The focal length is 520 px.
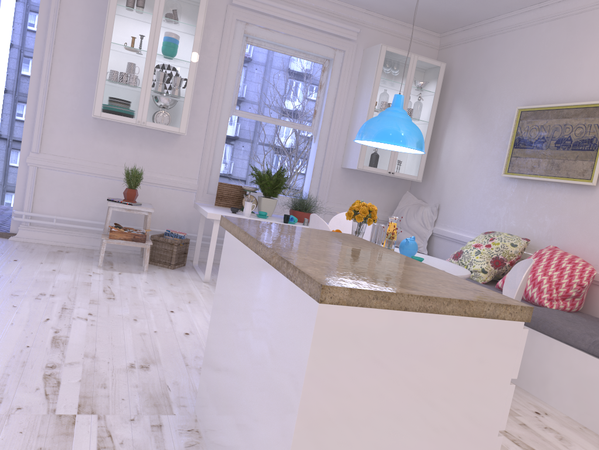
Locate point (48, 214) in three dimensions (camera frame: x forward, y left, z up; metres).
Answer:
(4.88, 2.36, 0.10)

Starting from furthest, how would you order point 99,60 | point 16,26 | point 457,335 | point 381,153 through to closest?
point 16,26 > point 381,153 > point 99,60 > point 457,335

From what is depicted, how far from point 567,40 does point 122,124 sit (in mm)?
4025

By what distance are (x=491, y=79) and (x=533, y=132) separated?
3.09ft

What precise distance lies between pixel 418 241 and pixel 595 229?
6.70 feet

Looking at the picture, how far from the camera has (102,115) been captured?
14.9 ft

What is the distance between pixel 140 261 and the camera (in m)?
4.89

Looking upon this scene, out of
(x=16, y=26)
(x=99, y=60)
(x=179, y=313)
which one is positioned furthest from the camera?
(x=16, y=26)

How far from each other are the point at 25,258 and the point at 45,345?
1892 mm

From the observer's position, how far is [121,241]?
173 inches

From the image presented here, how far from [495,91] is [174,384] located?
414cm

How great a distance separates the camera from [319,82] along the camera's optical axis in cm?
575

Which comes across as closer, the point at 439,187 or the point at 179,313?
the point at 179,313

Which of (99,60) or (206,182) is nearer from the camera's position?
(99,60)

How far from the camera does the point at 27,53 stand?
7.51 meters

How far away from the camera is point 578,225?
13.0 feet

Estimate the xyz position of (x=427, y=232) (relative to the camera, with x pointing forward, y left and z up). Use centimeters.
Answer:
(565, -139, -8)

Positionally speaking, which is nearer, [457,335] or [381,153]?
[457,335]

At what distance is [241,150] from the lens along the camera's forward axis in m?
8.81

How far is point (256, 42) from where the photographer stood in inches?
214

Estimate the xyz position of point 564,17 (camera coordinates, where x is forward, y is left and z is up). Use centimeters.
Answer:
(438, -223, 174)

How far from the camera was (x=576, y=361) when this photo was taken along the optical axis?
2.99m

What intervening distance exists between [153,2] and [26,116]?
1.56 metres
